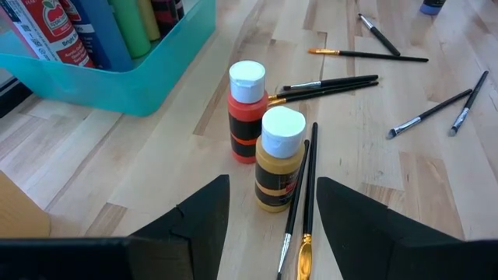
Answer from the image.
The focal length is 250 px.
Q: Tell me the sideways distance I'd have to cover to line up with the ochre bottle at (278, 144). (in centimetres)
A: 0.7 centimetres right
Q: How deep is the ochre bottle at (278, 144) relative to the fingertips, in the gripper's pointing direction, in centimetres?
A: around 5.2 centimetres
